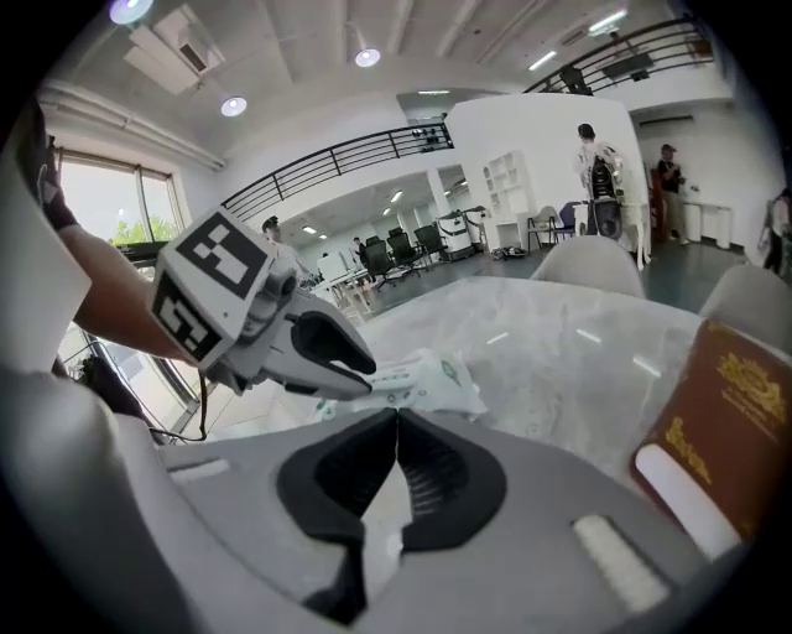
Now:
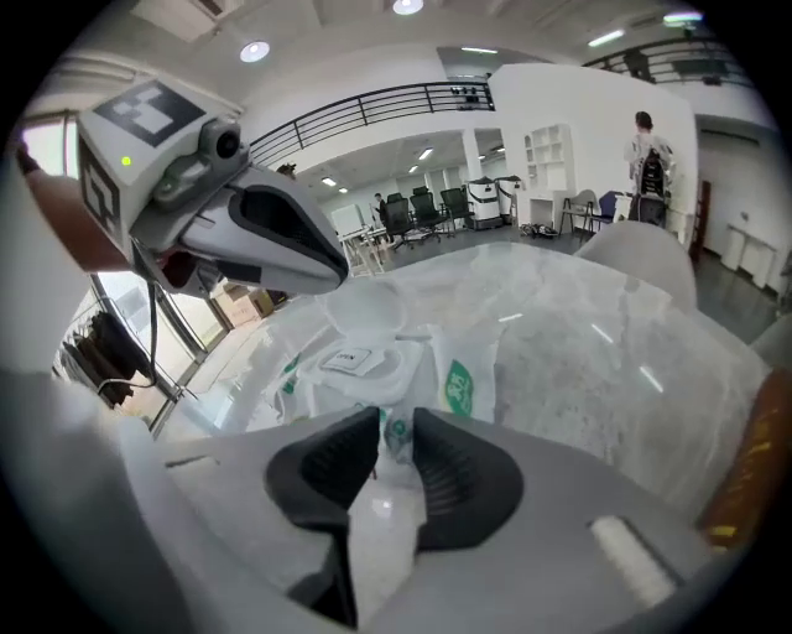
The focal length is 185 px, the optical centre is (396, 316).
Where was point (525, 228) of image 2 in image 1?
[496, 253]
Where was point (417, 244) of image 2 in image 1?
[399, 281]
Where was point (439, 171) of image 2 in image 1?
[410, 210]
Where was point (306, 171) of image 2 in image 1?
[287, 221]
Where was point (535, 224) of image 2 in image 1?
[504, 247]
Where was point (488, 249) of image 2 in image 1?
[459, 284]
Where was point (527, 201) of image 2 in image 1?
[494, 227]
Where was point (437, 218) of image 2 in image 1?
[414, 255]
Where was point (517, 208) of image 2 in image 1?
[486, 235]
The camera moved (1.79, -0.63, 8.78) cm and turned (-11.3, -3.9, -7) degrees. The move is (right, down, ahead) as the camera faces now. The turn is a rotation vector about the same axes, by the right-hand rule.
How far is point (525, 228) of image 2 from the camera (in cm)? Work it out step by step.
Match in image 1: (496, 253)
Lens distortion: too large to triangulate
Estimated depth ~ 301.8 cm
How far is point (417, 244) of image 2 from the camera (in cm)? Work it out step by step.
Match in image 1: (399, 281)
Lens distortion: small
Corrected for the turn = (399, 281) rotated by (11.3, 3.9, 7) degrees = (419, 243)
Disparity in x = 419 - 417 = 2 px, too small to triangulate
Estimated depth ~ 405.8 cm
